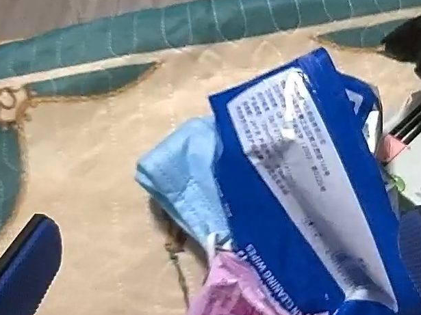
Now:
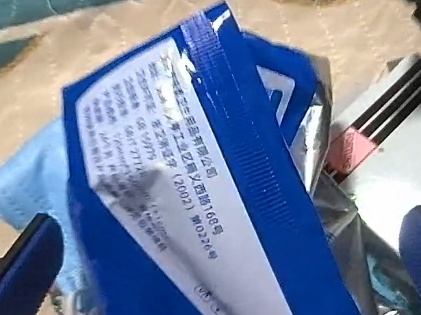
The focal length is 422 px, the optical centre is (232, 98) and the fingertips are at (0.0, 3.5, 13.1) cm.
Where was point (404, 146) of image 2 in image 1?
out of view
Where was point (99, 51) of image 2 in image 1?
[206, 77]
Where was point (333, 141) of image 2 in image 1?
[381, 138]
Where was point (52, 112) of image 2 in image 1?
[171, 119]
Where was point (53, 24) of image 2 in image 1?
[168, 54]
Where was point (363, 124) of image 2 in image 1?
[397, 132]
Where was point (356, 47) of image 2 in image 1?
[390, 83]
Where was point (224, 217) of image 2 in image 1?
[330, 166]
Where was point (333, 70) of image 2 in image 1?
[380, 95]
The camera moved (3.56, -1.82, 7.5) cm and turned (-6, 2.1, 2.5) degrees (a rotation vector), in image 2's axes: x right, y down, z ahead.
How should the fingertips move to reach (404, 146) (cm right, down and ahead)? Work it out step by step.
Same point in image 1: out of view, so can't triangulate
Depth ≈ 14.1 cm
Right of the camera ≈ 6.1 cm
Down from the camera ≈ 1.7 cm
Offset = (right, down, depth) - fingertips = (6.1, 1.7, 14.1) - (0.0, 3.5, 13.1) = (6.1, -1.8, 1.0) cm
Would the fingertips close on that exact spot? no
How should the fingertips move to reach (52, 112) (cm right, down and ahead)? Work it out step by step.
Same point in image 1: (171, 119)
Lens distortion: too large to triangulate
Depth ≈ 18.1 cm
Right of the camera ≈ -8.2 cm
Down from the camera ≈ 0.7 cm
Offset = (right, down, depth) - fingertips = (-8.2, 0.7, 18.1) - (0.0, 3.5, 13.1) = (-8.2, -2.8, 5.0) cm
Would the fingertips close on that exact spot? no
